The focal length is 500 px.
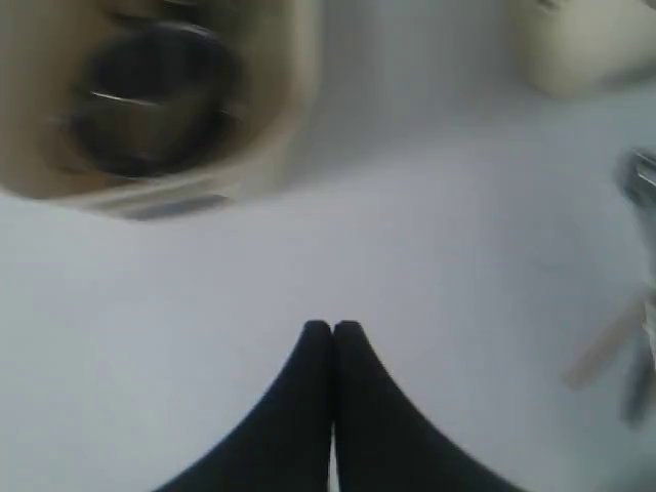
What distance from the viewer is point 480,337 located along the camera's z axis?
396 millimetres

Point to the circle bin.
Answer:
(278, 123)

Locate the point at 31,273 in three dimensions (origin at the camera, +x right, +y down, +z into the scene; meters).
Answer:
(-0.236, 0.040, 0.407)

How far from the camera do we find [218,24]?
0.43m

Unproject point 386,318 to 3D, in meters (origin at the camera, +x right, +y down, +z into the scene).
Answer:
(0.048, 0.075, 0.398)

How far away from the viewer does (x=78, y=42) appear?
0.37 meters

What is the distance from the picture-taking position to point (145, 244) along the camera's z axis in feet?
1.35

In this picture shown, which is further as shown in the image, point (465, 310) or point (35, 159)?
point (465, 310)

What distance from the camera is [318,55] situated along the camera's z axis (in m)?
0.45

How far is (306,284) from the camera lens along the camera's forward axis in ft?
1.32

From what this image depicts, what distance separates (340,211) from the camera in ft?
1.36

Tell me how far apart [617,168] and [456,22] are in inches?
7.27

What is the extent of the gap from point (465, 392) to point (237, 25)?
0.35 metres

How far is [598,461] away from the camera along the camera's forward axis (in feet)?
1.24

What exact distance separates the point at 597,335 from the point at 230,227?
0.30m

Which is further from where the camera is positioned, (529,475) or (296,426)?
(529,475)

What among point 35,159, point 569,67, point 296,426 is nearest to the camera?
point 296,426

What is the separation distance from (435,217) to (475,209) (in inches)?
1.32
